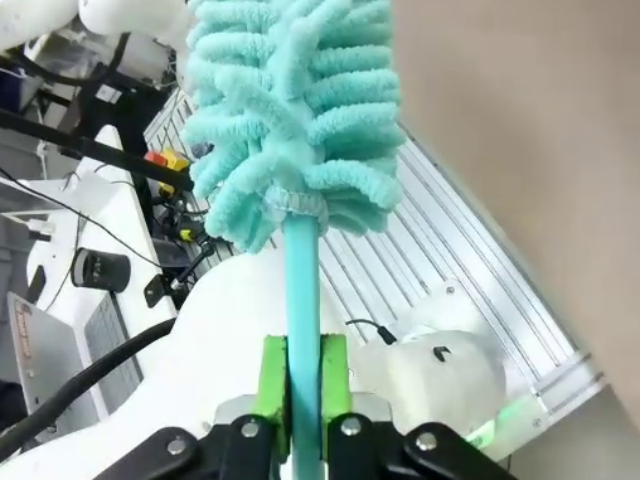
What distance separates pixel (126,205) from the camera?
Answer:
It's roughly 0.908 meters from the lens.
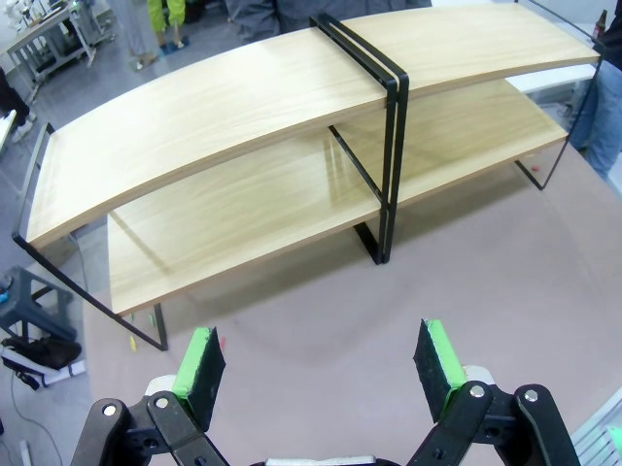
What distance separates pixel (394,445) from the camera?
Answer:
It's roughly 0.445 meters from the lens.
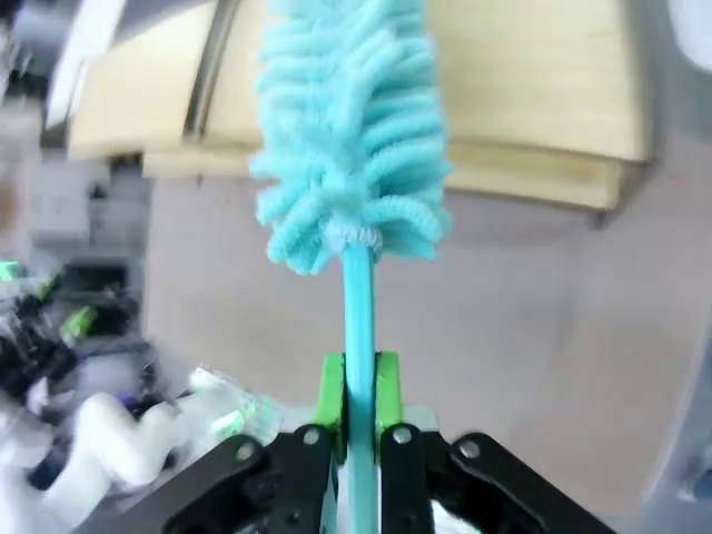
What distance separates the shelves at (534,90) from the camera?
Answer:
It's roughly 0.237 meters from the lens.
